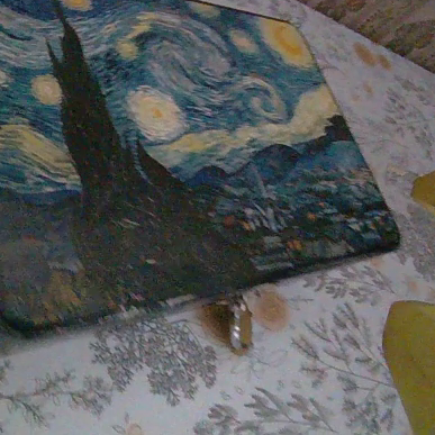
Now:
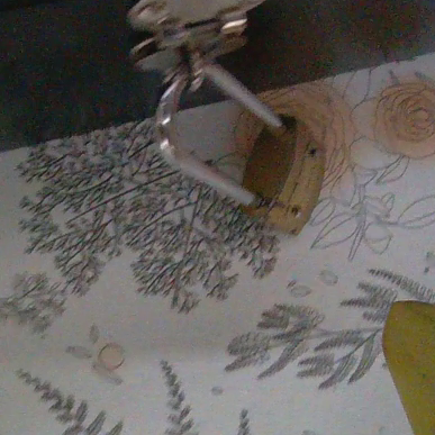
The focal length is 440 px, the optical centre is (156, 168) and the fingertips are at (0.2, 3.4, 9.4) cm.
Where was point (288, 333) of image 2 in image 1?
[222, 421]
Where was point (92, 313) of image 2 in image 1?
[126, 404]
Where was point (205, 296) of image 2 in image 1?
[182, 397]
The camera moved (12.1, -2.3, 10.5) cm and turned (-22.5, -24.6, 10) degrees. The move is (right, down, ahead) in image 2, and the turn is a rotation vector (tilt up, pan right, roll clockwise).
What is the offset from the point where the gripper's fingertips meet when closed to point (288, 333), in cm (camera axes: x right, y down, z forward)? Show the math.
Match in image 1: (222, 421)
Lens distortion: small
With the camera's turn undone = (222, 421) rotated by (22.5, 24.6, -10) degrees = (452, 216)
Parallax in x = 452 − 288 = 164 px
Pixels from centre = 452 − 156 = 296 px
Depth = (focal length × move right − pixels from centre × move ahead) / parallax = (440 × 12.1 − 296 × 10.5) / 164 = (5324 − 3108) / 164 = 2216 / 164 = 13.5 cm
Right of the camera = (x − centre x) × depth / focal length = (288 − 156) × 13.5 / 440 = 4.0 cm
Down from the camera = (y − centre y) × depth / focal length = (333 − 168) × 13.5 / 440 = 5.1 cm
From the fingertips = (right, down, depth) − fingertips = (4.0, 5.1, 13.5) − (0.2, 3.4, 9.4) = (3.8, 1.7, 4.1) cm
Between the fingers? no
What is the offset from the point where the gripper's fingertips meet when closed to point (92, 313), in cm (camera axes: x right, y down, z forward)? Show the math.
Match in image 1: (126, 404)
Lens distortion: small
With the camera's turn undone = (126, 404) rotated by (22.5, 24.6, -10) degrees = (342, 205)
Parallax in x = 342 − 92 = 250 px
Pixels from centre = 342 − 156 = 186 px
Depth = (focal length × move right − pixels from centre × move ahead) / parallax = (440 × 12.1 − 186 × 10.5) / 250 = (5324 − 1953) / 250 = 3371 / 250 = 13.5 cm
Right of the camera = (x − centre x) × depth / focal length = (92 − 156) × 13.5 / 440 = -2.0 cm
Down from the camera = (y − centre y) × depth / focal length = (313 − 168) × 13.5 / 440 = 4.4 cm
From the fingertips = (right, down, depth) − fingertips = (-2.0, 4.4, 13.5) − (0.2, 3.4, 9.4) = (-2.2, 1.0, 4.1) cm
Between the fingers? no
